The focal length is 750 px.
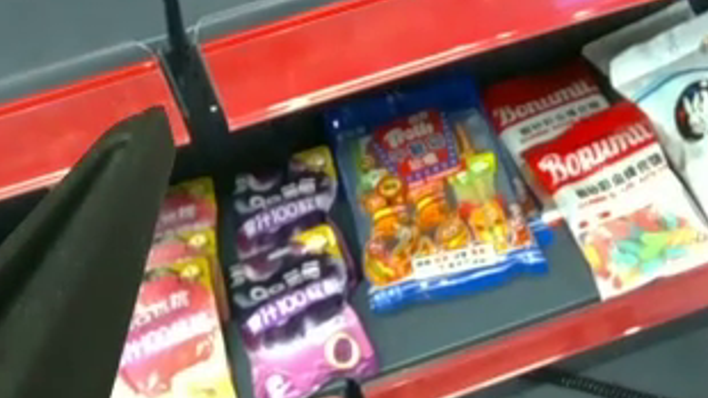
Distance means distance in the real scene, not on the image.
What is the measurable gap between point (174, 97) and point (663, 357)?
888 millimetres

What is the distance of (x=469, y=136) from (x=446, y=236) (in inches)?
4.67

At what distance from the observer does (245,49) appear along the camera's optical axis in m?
0.327

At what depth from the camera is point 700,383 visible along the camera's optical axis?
3.266 feet

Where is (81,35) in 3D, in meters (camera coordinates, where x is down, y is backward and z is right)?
(-0.073, -0.343, -0.122)

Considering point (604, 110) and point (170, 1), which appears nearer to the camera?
point (170, 1)

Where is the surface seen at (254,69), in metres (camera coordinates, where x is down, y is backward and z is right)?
(-0.057, -0.332, -0.043)

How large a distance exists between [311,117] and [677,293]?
1.318 ft

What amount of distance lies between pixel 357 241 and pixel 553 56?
1.010ft

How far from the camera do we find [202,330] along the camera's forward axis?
2.260 feet

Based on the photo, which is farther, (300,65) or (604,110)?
(604,110)

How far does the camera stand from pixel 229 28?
32.6 centimetres

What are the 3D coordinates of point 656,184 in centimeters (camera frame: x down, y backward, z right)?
(-1.3, -67.8, 28.2)

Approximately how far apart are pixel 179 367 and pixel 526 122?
0.410 m

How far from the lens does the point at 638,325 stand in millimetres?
682

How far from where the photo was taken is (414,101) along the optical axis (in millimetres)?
775

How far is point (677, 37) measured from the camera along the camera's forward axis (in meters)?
0.734

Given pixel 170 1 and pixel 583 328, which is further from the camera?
pixel 583 328

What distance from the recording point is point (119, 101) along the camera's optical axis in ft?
1.092

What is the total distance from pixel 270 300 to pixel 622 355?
0.566 m

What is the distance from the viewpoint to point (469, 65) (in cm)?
80.4
